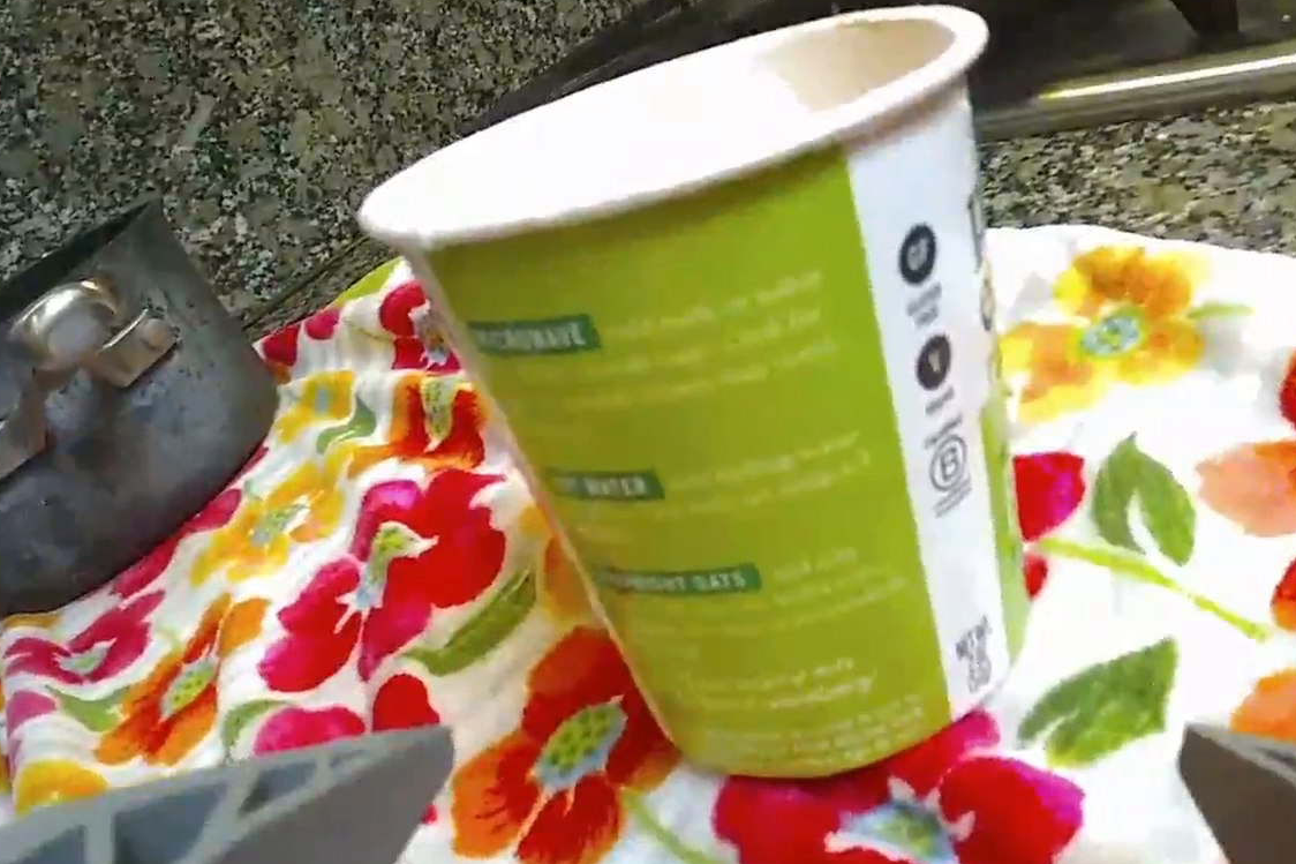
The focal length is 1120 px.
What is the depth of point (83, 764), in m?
0.262
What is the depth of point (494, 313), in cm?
12.8
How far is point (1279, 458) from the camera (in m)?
0.187
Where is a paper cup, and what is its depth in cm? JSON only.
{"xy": [705, 272], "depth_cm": 12.1}
